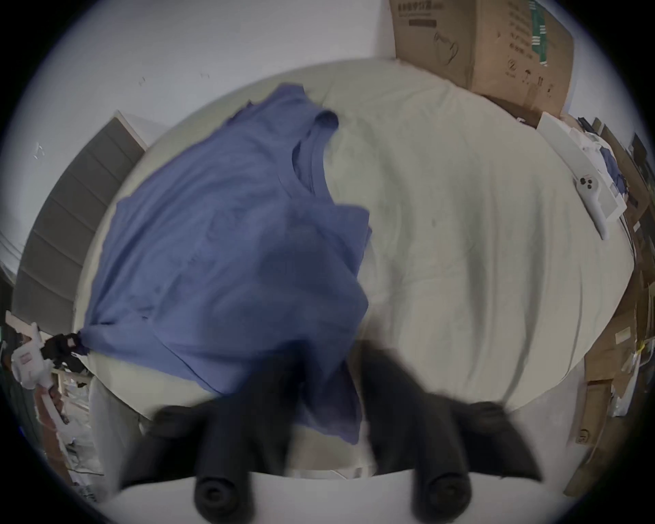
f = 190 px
1. What's the z-distance of the surface at x=294, y=134 from the camera in mm? Format: JSON
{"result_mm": 231}
2. Which is nearer to us in this shot, the surface at x=411, y=160 or the surface at x=163, y=189? Format: JSON
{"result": "surface at x=411, y=160"}
3. Say how far the surface at x=378, y=212 is from the surface at x=163, y=189. Report lengths in mm. Format: JSON
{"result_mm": 372}
4. What is the distance between the camera and the surface at x=425, y=328 in mm? Format: JSON
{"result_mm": 119}
